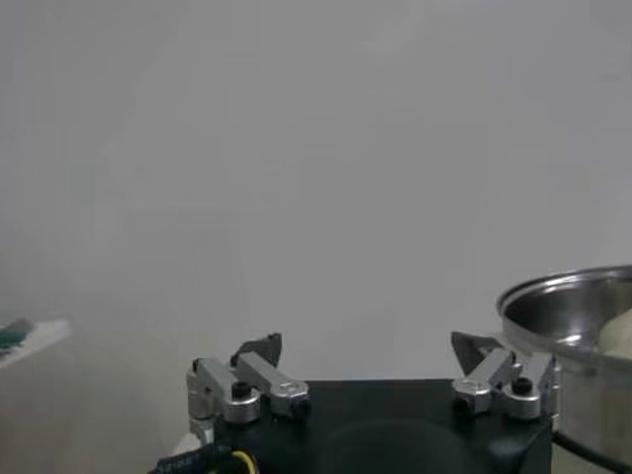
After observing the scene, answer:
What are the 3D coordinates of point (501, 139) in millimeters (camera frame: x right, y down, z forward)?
(277, -145, 612)

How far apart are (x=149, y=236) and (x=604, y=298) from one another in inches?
24.65

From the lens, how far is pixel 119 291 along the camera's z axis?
69.6cm

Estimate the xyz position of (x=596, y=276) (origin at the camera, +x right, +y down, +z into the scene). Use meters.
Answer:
(0.304, 0.042, 0.434)

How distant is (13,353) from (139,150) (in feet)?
1.08

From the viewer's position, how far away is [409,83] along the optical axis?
618 millimetres

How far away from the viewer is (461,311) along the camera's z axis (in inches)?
25.36

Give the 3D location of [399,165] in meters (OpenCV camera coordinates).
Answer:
(0.127, -0.107, 0.632)

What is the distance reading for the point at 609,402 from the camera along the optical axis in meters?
0.24

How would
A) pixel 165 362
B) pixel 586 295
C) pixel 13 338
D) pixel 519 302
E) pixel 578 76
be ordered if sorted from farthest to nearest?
pixel 165 362, pixel 578 76, pixel 13 338, pixel 586 295, pixel 519 302

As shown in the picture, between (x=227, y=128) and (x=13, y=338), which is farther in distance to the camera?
(x=227, y=128)

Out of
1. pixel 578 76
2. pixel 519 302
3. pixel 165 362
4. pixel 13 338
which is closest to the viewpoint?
pixel 519 302

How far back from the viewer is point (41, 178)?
690 millimetres

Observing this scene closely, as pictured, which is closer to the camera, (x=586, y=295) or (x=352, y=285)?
(x=586, y=295)

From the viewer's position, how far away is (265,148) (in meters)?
0.65

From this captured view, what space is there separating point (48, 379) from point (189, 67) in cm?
55.5

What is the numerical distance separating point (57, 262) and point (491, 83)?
72.8cm

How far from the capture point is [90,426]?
2.375 feet

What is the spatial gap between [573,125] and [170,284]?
662 millimetres

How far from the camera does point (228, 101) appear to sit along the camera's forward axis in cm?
64.9

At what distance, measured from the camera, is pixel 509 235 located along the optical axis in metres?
0.62

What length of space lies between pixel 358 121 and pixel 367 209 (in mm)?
131

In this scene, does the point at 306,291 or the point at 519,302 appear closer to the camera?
the point at 519,302
